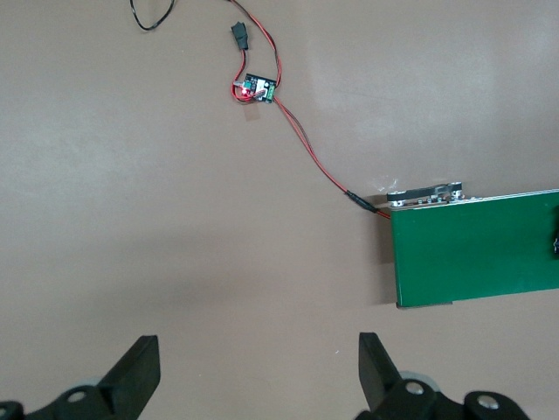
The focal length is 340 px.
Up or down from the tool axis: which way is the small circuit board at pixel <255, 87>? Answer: up
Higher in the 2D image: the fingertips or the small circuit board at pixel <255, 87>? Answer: the small circuit board at pixel <255, 87>
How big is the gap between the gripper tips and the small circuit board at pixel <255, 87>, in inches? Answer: 17.6
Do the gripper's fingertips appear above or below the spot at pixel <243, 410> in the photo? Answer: above
